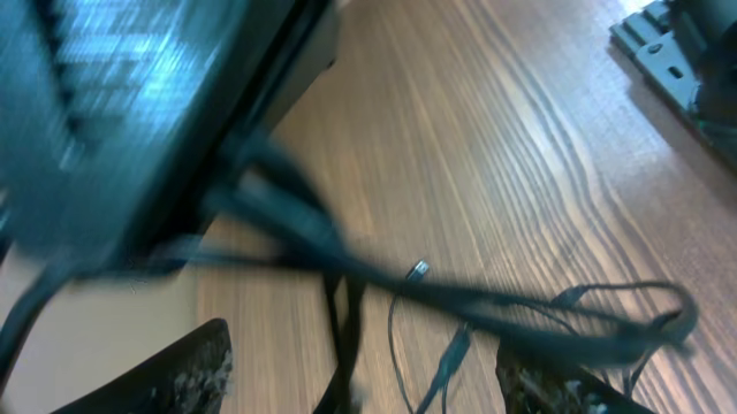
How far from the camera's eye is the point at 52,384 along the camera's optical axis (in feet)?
1.550

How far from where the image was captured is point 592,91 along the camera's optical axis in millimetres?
410

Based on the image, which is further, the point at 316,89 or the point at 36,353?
the point at 316,89

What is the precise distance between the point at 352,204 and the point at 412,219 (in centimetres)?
10.5

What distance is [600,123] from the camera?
1.293 ft

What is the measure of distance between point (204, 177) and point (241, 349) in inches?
23.08

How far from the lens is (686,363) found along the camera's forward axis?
0.973 feet

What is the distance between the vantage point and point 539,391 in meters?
0.079

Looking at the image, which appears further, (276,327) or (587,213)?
(276,327)

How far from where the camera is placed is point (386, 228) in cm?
50.1

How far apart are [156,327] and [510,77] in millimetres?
660

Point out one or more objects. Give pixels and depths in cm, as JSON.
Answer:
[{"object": "plug", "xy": [419, 270], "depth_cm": 45.4}]

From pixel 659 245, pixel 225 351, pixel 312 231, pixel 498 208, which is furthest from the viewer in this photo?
pixel 498 208

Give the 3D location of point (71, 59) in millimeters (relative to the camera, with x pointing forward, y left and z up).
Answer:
(57, 46, 23)

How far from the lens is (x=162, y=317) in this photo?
627mm

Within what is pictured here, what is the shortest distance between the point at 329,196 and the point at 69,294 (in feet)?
1.315

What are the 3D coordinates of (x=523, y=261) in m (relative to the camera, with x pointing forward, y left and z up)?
(0.391, -0.162, -0.057)

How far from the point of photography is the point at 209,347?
3.39 inches
